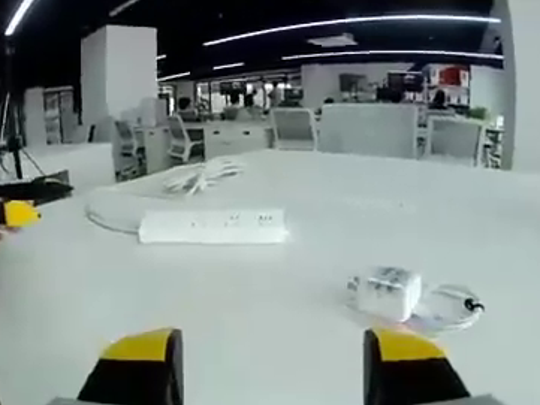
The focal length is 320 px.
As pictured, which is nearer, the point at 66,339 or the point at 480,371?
the point at 480,371

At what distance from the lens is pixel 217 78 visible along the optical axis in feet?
17.157

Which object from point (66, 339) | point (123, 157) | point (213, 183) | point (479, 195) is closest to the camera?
point (66, 339)

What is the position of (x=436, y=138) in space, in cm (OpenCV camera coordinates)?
(125.7, -48.5, 212.6)

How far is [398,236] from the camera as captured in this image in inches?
16.29

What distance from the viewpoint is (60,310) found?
0.872 ft

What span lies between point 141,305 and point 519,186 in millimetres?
887

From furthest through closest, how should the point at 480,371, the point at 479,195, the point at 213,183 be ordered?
the point at 213,183
the point at 479,195
the point at 480,371

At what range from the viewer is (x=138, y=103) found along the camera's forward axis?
163.54 inches

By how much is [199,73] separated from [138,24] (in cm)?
148.7

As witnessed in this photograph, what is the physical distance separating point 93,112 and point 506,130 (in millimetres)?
5157

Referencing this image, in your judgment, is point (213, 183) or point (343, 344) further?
point (213, 183)

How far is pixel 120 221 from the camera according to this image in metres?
0.525

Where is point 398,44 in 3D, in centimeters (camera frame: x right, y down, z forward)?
(222.2, -274.2, 464.9)

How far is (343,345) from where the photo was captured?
0.738 feet

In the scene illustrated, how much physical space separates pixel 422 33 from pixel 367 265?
5595 millimetres

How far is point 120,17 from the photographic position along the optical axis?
4051mm

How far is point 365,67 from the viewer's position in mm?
4900

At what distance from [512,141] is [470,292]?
265.9cm

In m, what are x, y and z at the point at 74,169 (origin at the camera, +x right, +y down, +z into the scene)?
(-1.457, -0.241, 2.019)

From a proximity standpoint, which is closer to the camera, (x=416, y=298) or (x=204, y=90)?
(x=416, y=298)

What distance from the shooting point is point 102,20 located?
3976mm

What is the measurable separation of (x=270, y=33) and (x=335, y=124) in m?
4.292
